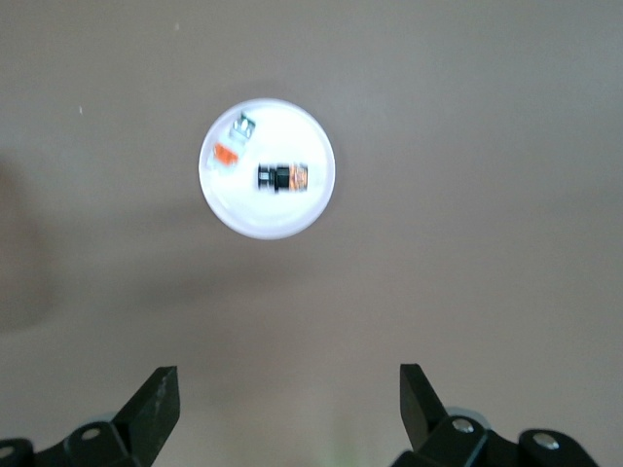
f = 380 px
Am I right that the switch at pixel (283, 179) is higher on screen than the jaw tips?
yes
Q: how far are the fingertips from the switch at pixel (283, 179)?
about 38.7 cm
